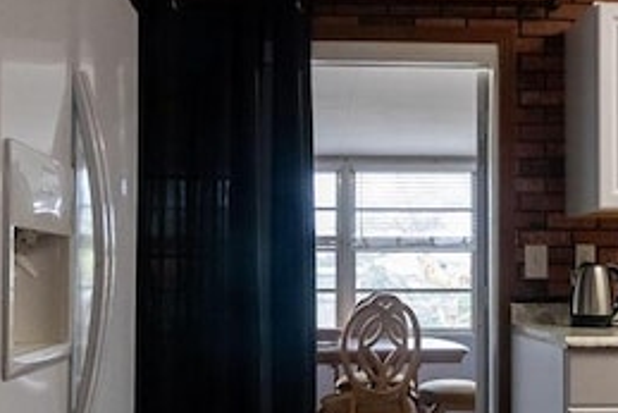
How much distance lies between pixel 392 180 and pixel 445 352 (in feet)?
6.50

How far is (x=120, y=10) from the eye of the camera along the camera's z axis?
156 cm

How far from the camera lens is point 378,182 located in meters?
6.63

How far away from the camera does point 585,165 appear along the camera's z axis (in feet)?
9.07

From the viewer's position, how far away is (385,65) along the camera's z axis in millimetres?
3136

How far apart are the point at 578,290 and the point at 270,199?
1.13 meters

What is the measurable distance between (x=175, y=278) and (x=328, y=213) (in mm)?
3704

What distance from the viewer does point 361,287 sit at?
650 centimetres

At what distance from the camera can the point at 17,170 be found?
100 centimetres

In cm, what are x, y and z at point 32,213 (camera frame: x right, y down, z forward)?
(-36, 1, 104)

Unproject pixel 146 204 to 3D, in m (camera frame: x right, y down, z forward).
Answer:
(-0.59, 0.00, 2.92)

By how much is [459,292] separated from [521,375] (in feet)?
12.1

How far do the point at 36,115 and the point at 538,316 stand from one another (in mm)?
2262

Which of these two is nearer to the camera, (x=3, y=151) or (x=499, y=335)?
(x=3, y=151)

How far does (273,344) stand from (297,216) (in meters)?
0.47

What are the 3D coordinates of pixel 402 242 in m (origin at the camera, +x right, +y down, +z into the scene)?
(0.78, 0.31, 6.53)

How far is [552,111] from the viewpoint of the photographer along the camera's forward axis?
303cm

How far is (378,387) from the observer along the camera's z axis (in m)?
4.15

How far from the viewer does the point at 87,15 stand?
1.31 meters

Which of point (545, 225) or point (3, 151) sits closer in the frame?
point (3, 151)
